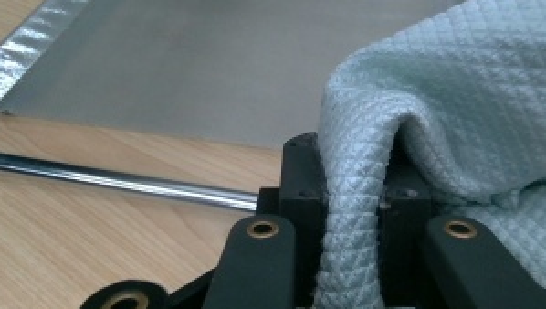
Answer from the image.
Input: Tell me the distance from the camera to the pale blue-green quilted cloth seen at (512, 110). No need to be exact. Say it as you would aloud.
Output: eight centimetres
Input: Give me the direct distance from the pale blue-green quilted cloth seen at (512, 110) to the surface at (369, 205). No need to be exact. Say it as you would aloud.
Output: three centimetres
Input: In the actual world, the surface at (430, 66) is how far from the surface at (148, 277)? No need to be exact. Say it as you would aloud.
Output: twelve centimetres
Input: What depth does the camera see the surface at (369, 205) at? No need to be exact. Say it as you would aloud.
Output: eight centimetres
Input: I want to know how far the surface at (59, 103) is from the surface at (125, 191). No need to be exact. Say it as you would aloud.
Output: seven centimetres
Input: the depth at the surface at (189, 227)? No need to be exact. Say it as you would aloud.
Output: sixteen centimetres
